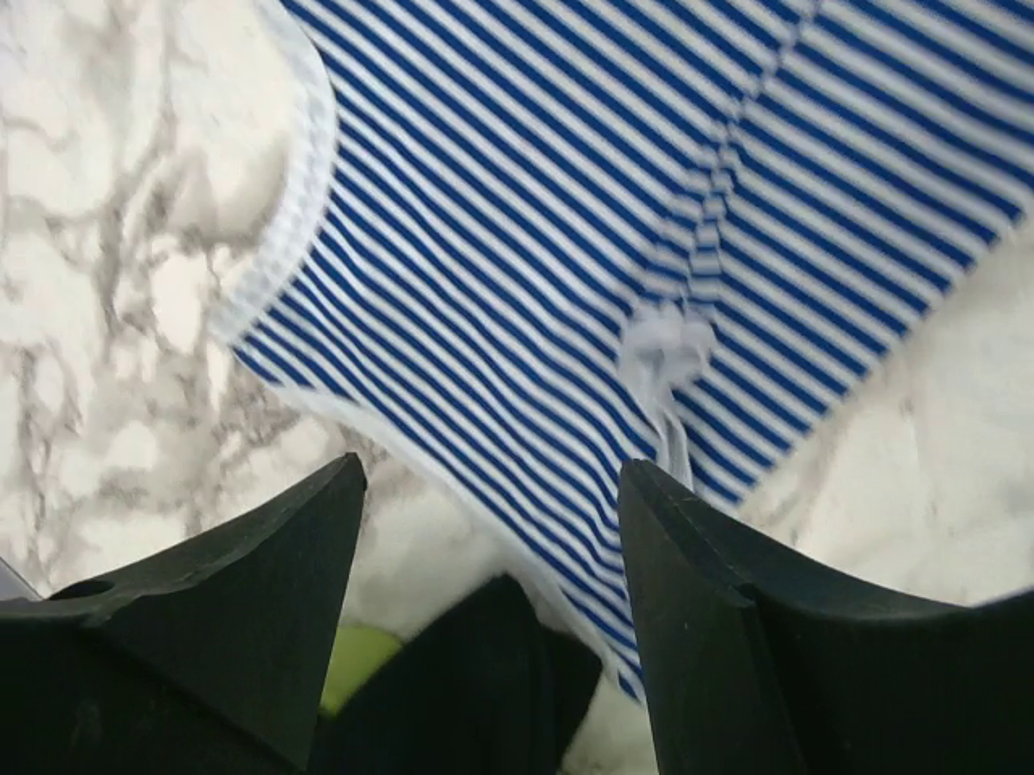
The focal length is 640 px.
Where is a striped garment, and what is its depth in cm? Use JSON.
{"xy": [540, 192], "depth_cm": 26.2}
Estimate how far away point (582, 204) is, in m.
0.26
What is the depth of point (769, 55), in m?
0.22
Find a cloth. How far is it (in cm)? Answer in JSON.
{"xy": [487, 695], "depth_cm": 28.0}
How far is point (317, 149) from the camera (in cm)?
29.0
